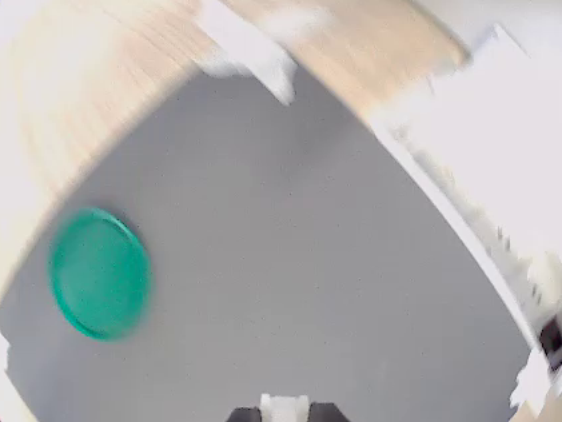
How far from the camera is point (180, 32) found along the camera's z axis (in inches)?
10.13

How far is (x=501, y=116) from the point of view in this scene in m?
0.247

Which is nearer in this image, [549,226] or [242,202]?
[242,202]

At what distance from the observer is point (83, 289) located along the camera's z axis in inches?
8.65

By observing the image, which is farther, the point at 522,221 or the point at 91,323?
the point at 522,221

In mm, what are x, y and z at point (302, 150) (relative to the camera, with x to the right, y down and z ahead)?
(14, -39, 244)

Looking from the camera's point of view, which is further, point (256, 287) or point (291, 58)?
point (291, 58)

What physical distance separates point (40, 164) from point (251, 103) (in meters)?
0.181

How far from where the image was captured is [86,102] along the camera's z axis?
24.5 cm

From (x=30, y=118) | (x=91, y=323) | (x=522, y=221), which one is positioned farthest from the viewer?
(x=522, y=221)

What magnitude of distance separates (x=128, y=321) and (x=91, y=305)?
0.032 meters

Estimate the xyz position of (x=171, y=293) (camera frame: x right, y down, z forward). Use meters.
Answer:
(-0.069, 0.051, 0.225)

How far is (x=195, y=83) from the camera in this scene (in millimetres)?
249

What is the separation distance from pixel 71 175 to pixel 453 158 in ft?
1.035

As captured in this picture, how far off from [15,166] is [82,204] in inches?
4.05

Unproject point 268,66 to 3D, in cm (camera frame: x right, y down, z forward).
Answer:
(-0.9, -10.4, 25.3)

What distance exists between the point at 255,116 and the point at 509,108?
199 millimetres

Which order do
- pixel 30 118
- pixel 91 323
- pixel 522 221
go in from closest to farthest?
pixel 91 323 → pixel 30 118 → pixel 522 221

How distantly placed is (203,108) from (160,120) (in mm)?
31

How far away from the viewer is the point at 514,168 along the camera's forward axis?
269 millimetres

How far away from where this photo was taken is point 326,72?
0.837ft

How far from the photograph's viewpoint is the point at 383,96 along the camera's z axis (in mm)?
255

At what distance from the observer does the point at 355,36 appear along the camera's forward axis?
0.263 meters
